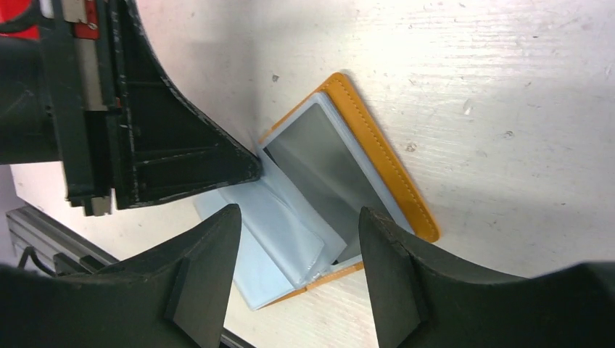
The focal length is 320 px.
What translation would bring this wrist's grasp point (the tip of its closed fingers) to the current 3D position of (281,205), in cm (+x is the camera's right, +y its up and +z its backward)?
(-1.2, -0.3, -6.1)

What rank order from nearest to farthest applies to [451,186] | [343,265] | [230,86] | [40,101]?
[40,101] → [451,186] → [343,265] → [230,86]

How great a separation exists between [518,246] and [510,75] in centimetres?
7.8

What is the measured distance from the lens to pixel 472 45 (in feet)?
0.456

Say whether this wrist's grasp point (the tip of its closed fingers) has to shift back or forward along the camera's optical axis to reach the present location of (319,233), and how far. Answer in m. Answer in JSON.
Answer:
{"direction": "forward", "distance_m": 0.049}

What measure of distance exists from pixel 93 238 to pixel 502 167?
0.453 metres

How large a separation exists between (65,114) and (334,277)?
169mm

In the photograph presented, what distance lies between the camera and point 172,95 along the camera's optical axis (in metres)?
0.163

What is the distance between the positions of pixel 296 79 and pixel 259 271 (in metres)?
0.133

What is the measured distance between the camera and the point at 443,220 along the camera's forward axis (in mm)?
162

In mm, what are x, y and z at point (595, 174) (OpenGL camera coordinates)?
(118, 0, -126)

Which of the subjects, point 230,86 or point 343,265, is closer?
point 343,265

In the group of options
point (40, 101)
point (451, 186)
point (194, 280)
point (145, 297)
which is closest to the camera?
point (145, 297)

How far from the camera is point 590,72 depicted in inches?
4.74

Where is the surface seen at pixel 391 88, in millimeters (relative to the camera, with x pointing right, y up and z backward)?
(44, 44, -162)

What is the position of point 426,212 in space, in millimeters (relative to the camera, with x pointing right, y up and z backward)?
(64, -20, -165)

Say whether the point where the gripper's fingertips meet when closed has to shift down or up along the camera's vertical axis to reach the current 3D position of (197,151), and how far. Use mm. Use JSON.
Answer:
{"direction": "up", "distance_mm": 31}

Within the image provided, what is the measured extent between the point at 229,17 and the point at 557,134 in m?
0.194

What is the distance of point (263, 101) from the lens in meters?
0.207

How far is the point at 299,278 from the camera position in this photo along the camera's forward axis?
19.8 cm

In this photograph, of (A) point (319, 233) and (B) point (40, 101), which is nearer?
(B) point (40, 101)

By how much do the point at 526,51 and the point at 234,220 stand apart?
0.465ft

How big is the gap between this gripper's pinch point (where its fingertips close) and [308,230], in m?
0.055

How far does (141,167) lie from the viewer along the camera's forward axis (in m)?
0.162

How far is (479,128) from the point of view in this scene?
145 millimetres

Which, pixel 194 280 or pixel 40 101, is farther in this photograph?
pixel 40 101

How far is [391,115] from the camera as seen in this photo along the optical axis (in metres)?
0.165
